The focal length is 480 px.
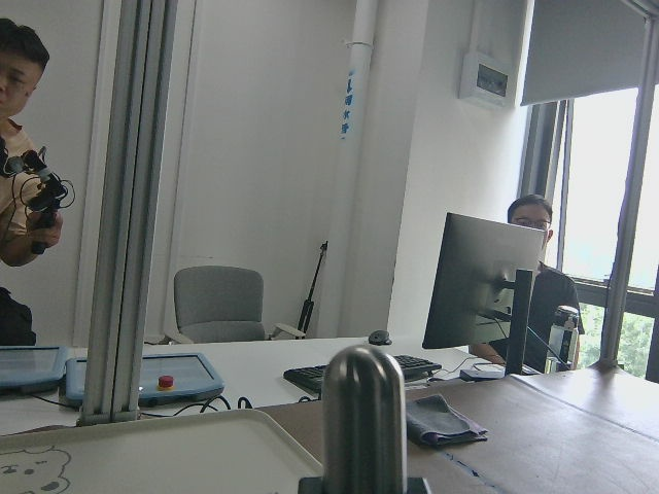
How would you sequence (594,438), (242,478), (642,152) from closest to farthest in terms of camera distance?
(242,478), (594,438), (642,152)

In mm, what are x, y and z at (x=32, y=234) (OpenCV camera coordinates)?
(-808, -42, 1297)

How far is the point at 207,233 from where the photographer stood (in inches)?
104.90

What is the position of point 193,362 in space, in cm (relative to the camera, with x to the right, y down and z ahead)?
(-32.6, 26.9, 114.1)

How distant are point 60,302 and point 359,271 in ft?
5.003

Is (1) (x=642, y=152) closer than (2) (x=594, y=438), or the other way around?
(2) (x=594, y=438)

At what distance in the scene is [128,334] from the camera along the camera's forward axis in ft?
1.973

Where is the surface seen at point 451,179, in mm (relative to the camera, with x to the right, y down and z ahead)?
(671, -388, 2648)

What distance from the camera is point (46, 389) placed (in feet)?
3.100

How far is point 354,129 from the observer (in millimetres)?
2670

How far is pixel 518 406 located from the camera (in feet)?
2.895

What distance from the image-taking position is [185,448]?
22.82 inches

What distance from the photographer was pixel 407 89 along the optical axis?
2482mm

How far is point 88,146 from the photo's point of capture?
91.10 inches

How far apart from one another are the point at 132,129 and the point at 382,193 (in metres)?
2.074

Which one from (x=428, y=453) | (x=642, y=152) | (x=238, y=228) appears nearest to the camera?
(x=428, y=453)

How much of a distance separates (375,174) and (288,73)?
824 mm

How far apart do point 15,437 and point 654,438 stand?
93.6 cm

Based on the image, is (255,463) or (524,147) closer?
(255,463)

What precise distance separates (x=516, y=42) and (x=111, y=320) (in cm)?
291.9

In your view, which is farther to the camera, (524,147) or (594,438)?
(524,147)

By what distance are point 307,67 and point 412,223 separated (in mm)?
1180

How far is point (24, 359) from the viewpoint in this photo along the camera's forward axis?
40.26 inches
